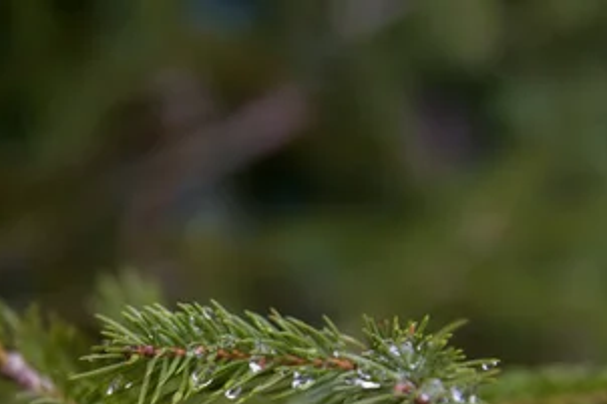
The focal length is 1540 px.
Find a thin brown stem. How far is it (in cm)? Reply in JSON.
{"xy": [238, 356], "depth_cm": 34.1}
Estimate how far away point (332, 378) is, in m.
0.341
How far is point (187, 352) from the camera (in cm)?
34.1
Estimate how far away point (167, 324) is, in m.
0.343
